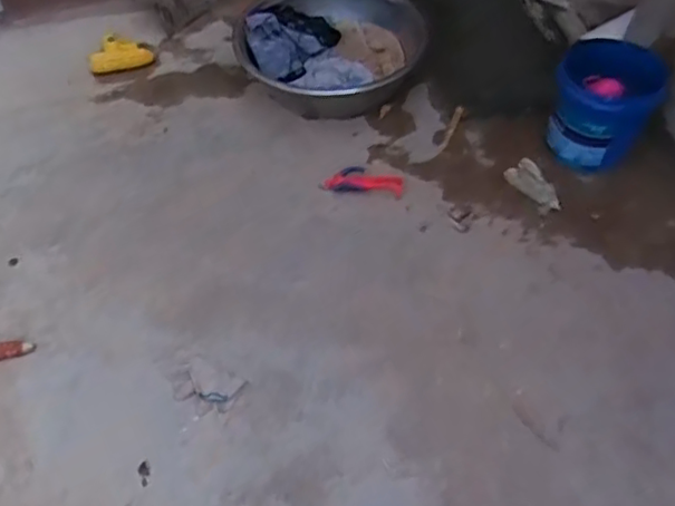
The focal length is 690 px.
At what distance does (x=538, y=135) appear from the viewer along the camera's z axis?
2.250 m

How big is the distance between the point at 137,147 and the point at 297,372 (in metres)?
0.953

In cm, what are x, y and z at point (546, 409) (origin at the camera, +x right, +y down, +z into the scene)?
(47.2, 35.5, 157.1)

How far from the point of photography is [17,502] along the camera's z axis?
1366 millimetres

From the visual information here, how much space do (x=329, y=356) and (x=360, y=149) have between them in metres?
0.766

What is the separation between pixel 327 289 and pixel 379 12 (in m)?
1.132

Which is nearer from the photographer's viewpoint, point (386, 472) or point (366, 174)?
point (386, 472)

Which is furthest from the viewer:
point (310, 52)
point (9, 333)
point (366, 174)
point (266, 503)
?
point (310, 52)

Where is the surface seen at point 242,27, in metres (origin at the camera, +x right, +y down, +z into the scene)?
(-0.307, -0.730, 2.247)

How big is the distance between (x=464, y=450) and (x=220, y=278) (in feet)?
2.342

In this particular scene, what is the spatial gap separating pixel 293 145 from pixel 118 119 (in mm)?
588

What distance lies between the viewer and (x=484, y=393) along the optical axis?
5.000ft

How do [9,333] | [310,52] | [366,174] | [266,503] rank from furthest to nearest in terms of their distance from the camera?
1. [310,52]
2. [366,174]
3. [9,333]
4. [266,503]

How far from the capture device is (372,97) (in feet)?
7.216

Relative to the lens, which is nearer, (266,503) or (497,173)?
(266,503)

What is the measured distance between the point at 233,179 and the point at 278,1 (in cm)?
70.4

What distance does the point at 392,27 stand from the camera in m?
2.350

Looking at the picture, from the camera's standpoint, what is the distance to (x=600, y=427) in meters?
1.526

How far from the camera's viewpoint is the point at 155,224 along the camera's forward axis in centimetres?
190.6

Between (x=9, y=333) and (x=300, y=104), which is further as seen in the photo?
(x=300, y=104)

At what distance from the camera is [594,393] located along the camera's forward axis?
157.3 centimetres

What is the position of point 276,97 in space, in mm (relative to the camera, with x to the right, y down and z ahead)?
(-192, -488, 2180)

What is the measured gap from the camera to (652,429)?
151.6cm
